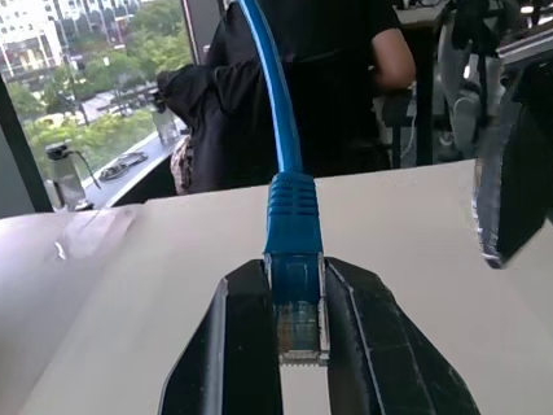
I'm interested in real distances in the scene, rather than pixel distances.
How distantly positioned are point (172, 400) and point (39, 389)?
1.016 feet

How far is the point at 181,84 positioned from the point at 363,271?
103.2cm

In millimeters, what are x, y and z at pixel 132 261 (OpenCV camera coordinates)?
(-131, 49, 459)

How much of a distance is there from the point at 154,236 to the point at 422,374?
0.454m

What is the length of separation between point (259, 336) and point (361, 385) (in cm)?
1.5

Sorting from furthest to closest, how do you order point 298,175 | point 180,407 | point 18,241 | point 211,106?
point 211,106 > point 18,241 > point 298,175 > point 180,407

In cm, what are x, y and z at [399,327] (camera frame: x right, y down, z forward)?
(1.8, 1.7, 7.3)

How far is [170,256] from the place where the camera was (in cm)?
45.8

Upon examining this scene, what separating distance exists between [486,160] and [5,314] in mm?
399

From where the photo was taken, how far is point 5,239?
548 mm

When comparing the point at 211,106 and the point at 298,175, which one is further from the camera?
the point at 211,106

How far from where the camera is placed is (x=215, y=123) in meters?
1.026

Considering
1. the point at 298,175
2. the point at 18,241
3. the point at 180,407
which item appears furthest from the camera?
the point at 18,241

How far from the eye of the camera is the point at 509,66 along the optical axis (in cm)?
17.2

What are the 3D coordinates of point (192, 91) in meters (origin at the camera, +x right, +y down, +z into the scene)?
(-0.172, -0.234, 1.053)

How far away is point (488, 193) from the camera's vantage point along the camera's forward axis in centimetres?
15.0

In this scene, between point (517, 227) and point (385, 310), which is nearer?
point (385, 310)

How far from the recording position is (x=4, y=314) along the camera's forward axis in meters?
0.411

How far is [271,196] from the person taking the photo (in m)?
0.116

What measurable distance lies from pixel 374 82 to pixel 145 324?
91.2 cm

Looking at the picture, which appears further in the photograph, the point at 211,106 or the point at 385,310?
the point at 211,106

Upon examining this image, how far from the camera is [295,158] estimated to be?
126mm

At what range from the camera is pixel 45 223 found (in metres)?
0.567
